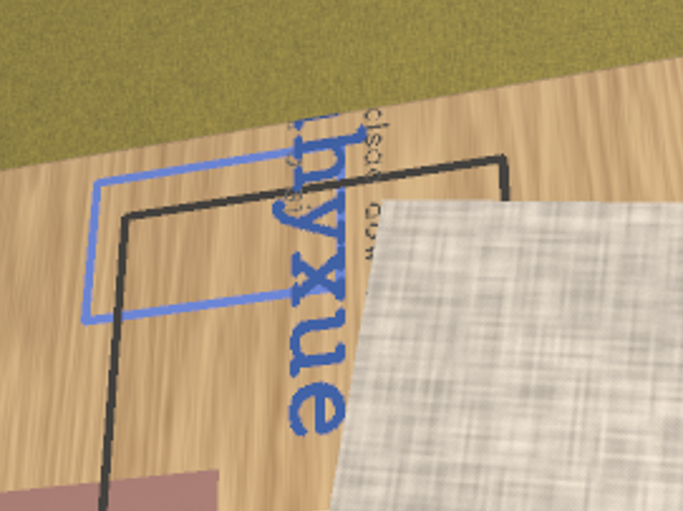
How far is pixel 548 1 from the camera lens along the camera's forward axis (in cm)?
143.5

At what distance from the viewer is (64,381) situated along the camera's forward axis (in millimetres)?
405

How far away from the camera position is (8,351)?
41.6 cm

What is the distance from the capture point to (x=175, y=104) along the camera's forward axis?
1.545 m
